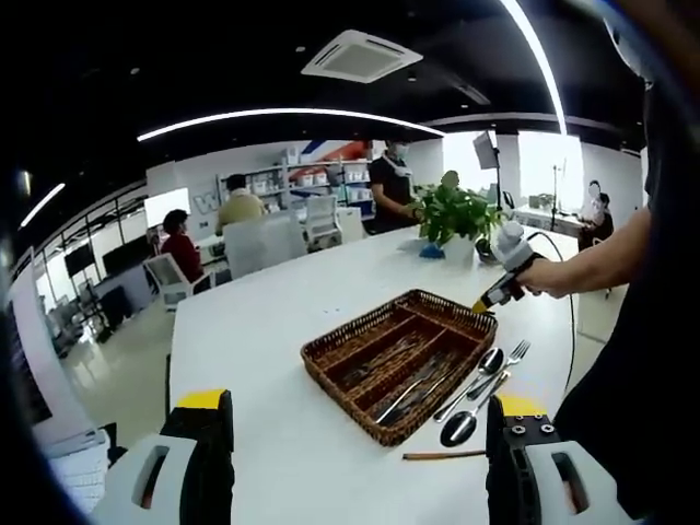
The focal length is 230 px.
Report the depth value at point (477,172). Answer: 436.1 centimeters.
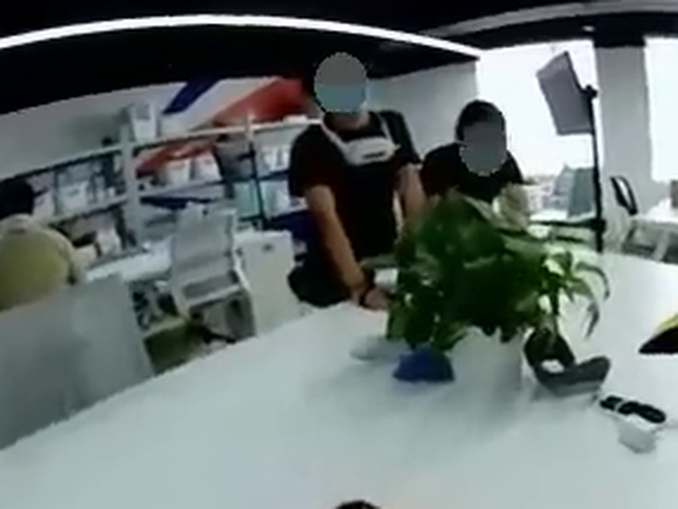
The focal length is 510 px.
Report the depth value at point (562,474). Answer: 58.1 centimeters.
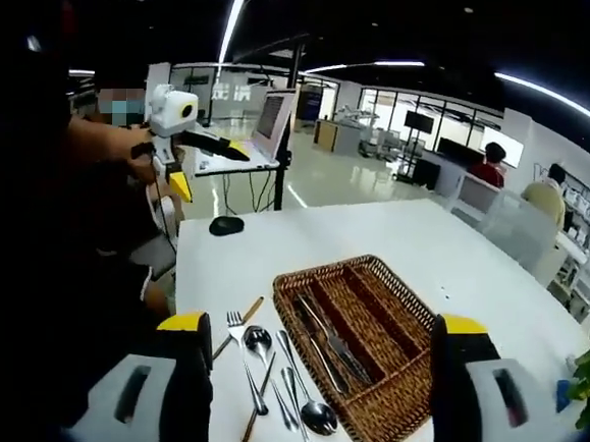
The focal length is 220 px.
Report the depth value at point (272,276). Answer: 46.6 centimeters.
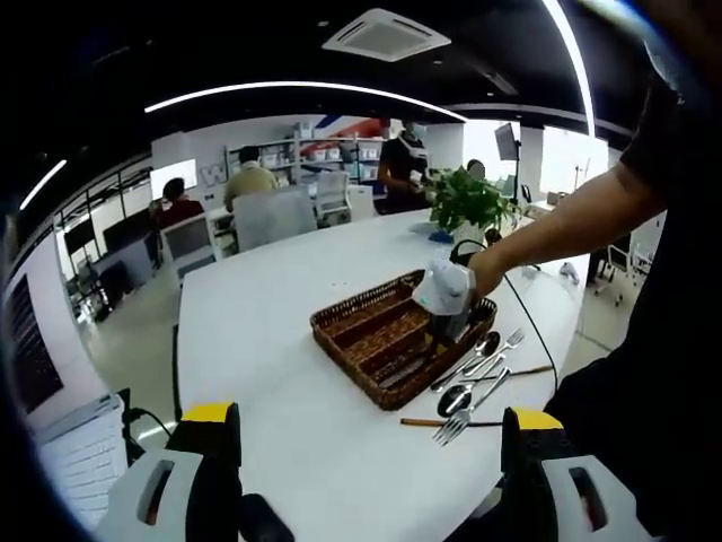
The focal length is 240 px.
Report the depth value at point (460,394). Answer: 35.7 centimeters.
